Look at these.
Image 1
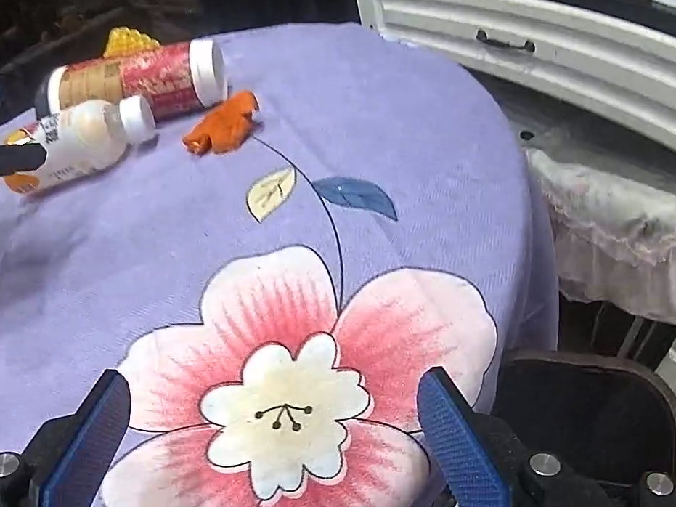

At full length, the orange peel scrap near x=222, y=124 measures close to 0.060 metres.
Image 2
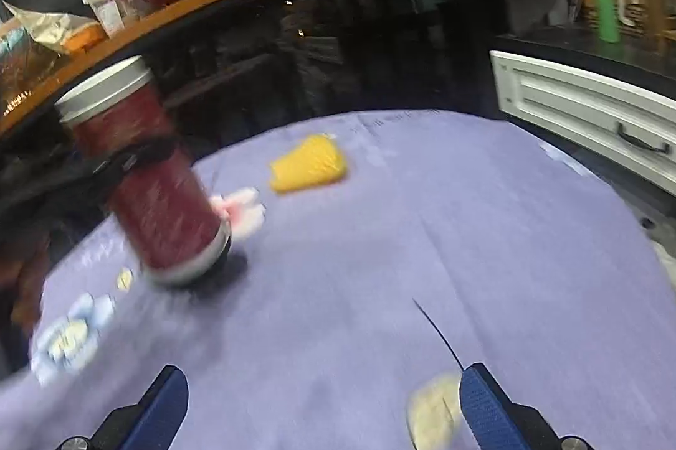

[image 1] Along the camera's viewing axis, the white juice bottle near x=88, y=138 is 0.327 metres out.
